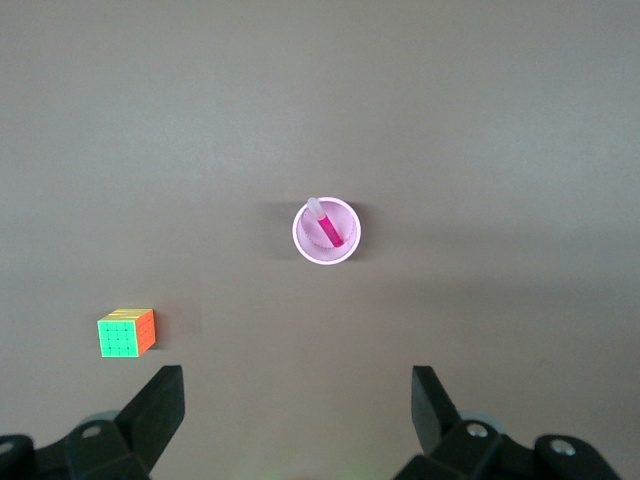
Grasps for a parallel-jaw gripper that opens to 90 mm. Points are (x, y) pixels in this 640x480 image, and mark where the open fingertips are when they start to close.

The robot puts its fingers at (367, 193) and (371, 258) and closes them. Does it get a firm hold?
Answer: No

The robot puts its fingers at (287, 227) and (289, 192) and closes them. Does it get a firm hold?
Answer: No

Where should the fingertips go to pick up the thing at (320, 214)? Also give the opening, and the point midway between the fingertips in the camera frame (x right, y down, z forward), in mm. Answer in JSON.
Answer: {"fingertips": [[303, 195], [305, 260]], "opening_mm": 90, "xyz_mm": [-25, -22, 534]}

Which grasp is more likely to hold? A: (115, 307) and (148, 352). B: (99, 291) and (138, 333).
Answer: A

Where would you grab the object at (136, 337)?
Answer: [[112, 308], [148, 352]]

